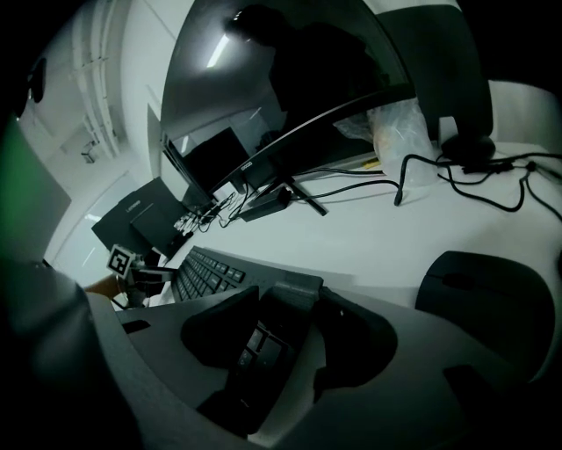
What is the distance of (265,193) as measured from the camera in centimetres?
36.7

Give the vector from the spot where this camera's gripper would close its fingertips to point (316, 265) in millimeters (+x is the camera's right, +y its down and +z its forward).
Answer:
(38, -8, 27)

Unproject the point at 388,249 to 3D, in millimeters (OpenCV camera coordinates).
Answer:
(91, 23, 102)

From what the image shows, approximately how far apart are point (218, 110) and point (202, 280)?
304 mm

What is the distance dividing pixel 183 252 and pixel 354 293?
67.0 cm

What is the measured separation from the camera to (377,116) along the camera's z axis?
0.401 ft

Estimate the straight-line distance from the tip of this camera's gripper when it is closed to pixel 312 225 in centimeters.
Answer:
10.3

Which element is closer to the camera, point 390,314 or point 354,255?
point 390,314

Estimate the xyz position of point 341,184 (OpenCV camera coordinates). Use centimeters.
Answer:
(9.6, -7.0, 22.2)

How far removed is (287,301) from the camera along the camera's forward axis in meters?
0.094

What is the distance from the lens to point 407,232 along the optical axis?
0.099 meters

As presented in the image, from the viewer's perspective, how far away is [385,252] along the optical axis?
0.101 metres

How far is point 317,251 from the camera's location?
0.147 m

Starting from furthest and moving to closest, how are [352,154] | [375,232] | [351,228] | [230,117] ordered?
[352,154]
[230,117]
[351,228]
[375,232]

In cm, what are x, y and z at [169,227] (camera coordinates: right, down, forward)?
(-68.7, 2.3, 63.1)

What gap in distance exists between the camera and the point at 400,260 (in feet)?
0.288

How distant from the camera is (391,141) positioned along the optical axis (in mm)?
128

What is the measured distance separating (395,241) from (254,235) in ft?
0.735

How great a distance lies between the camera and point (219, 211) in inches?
26.97

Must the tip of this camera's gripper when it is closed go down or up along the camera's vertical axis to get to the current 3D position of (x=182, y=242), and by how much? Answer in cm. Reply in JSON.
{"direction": "down", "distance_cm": 5.5}

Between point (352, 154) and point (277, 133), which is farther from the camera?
point (352, 154)

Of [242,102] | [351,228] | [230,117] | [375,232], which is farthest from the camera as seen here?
[230,117]

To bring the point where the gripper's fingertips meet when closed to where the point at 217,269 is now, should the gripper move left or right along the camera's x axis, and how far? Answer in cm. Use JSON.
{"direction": "left", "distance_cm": 8.1}

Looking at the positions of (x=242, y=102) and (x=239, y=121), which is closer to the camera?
(x=242, y=102)

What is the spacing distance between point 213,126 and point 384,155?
0.331 m

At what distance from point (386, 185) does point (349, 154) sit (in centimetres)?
13.6

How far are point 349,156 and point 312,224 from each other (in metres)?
0.192
